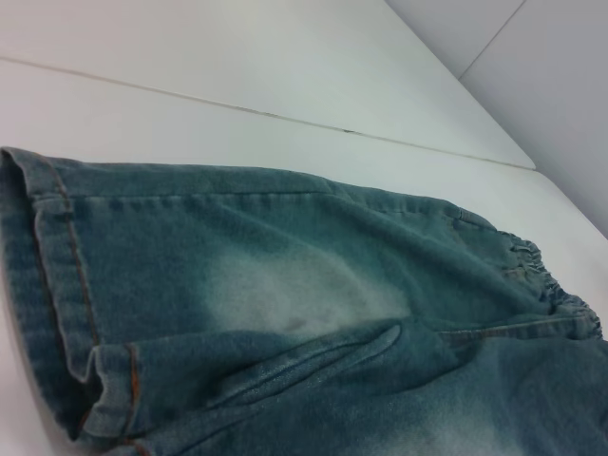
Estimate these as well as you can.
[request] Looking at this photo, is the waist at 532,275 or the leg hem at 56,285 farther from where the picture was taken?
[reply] the waist
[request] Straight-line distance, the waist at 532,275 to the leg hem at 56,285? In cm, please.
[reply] 44.1 centimeters
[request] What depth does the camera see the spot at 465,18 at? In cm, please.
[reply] 105.4 centimeters
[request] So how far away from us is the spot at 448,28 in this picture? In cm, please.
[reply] 108.0 centimeters
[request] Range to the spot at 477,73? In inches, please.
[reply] 41.0 inches
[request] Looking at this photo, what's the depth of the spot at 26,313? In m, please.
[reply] 0.254 meters
